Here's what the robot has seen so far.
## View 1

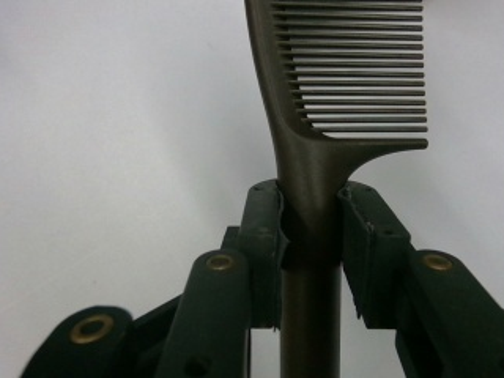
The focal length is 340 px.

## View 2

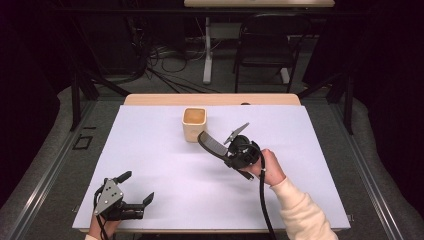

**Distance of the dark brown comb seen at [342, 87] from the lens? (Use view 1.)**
8.7cm

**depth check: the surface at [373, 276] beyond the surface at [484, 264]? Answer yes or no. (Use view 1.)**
No

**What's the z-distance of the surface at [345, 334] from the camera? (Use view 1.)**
16.2cm

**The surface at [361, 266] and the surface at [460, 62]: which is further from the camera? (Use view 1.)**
The surface at [460, 62]

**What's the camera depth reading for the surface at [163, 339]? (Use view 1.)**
6.6cm

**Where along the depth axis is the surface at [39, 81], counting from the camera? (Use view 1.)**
21.1cm

